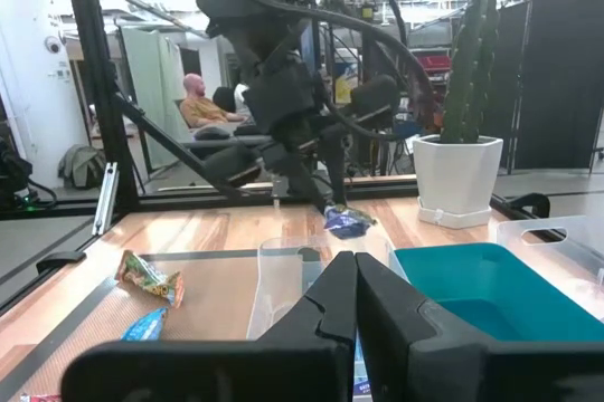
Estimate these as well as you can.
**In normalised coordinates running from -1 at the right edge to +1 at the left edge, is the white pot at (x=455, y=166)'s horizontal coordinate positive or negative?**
negative

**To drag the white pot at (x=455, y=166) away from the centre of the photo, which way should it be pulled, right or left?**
right

